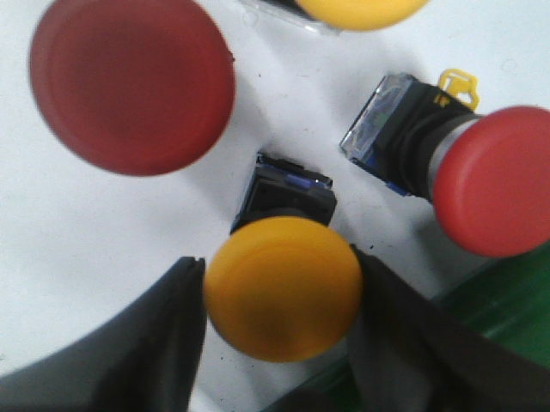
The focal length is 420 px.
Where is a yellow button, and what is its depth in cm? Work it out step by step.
Location: (284, 282)
Endpoints: (204, 289), (362, 289)
Span in pixels = 362 - 204 = 158 px
Physical span ≈ 4.0 cm
Depth = focal length * physical span / span in pixels = 420 * 4.0 / 158 = 10.6 cm
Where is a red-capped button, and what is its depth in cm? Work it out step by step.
Location: (491, 188)
Endpoints: (491, 114), (491, 256)
Span in pixels = 256 - 114 = 142 px
Physical span ≈ 3.6 cm
Depth = focal length * physical span / span in pixels = 420 * 3.6 / 142 = 10.6 cm
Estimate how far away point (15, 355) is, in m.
0.178
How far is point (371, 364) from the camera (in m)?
0.101
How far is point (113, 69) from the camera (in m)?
0.079
